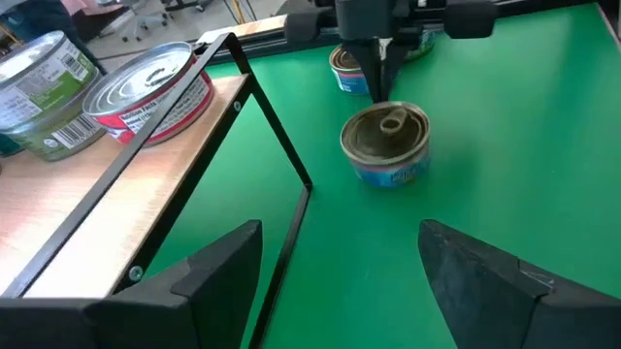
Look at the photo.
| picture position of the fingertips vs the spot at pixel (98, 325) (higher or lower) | Higher. |
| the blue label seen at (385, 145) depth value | 0.309m. |
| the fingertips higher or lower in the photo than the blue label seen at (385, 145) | Lower. |
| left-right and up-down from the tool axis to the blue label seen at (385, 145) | Right: 0.060m, then down: 0.021m. |
